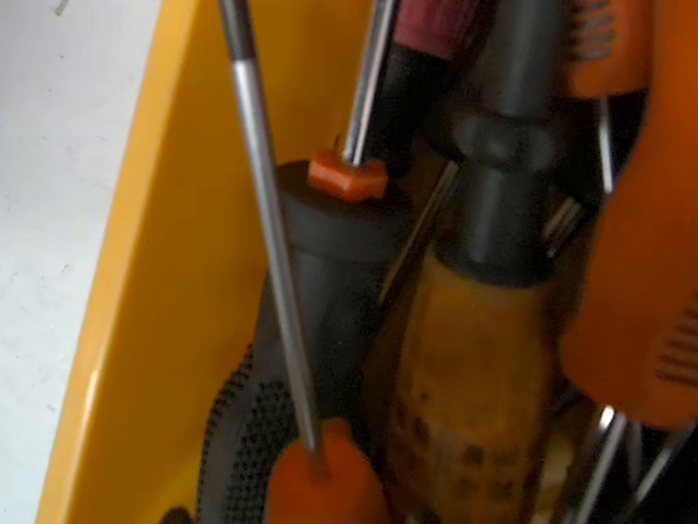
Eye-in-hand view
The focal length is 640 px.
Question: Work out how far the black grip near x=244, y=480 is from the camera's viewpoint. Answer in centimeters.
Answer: The camera is 10.4 cm from the black grip near x=244, y=480.

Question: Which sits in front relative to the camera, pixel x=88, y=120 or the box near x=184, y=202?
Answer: The box near x=184, y=202 is closest.

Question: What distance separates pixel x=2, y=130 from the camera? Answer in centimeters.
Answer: Approximately 16.4 cm.

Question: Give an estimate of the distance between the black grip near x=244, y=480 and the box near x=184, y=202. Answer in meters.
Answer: 0.042 m

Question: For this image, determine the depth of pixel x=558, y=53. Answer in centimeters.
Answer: I'd say 9.2 cm.

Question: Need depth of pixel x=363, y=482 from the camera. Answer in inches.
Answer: Depth: 3.7 in.

